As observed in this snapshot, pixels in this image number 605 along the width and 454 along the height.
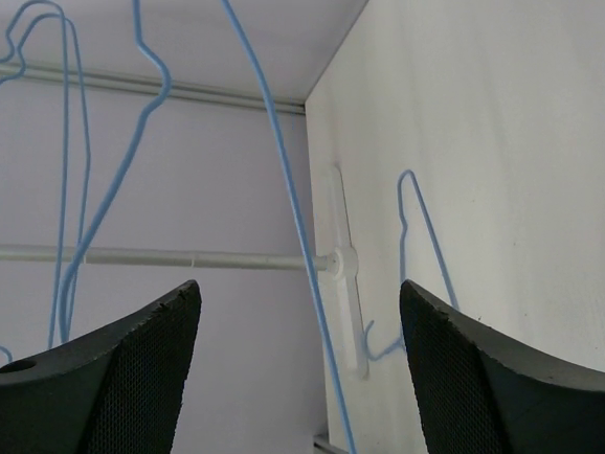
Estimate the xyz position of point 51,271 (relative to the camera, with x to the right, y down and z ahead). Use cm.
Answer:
(-45.5, 8.1, 74.3)

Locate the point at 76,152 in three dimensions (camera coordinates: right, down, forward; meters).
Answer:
(-0.441, -0.146, 0.804)

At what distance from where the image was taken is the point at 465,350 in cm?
8.9

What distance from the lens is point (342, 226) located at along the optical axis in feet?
2.279

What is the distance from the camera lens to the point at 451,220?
1.485 feet

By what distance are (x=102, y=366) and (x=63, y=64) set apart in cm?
92.4

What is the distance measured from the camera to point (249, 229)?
2.853ft

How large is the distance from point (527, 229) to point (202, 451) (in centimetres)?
66.6

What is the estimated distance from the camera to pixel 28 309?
716 millimetres

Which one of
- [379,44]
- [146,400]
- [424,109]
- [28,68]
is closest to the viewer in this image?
[146,400]

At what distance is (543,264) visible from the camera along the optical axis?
34.0 cm

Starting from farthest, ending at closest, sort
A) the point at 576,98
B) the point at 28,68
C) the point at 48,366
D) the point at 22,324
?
the point at 28,68
the point at 22,324
the point at 576,98
the point at 48,366

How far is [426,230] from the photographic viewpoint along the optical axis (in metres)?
0.494

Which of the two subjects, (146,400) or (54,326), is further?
(54,326)

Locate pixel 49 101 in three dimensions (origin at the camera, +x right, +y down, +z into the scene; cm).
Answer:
(-50.2, -24.8, 81.7)

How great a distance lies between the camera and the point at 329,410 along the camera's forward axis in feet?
2.407

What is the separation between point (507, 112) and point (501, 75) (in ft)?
0.126

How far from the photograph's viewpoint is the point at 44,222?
75.4cm

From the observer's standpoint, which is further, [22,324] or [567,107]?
[22,324]

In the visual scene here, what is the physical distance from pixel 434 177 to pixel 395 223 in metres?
0.098

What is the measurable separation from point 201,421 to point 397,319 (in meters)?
0.435

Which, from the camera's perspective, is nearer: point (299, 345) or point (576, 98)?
point (576, 98)

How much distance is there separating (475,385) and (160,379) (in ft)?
0.253
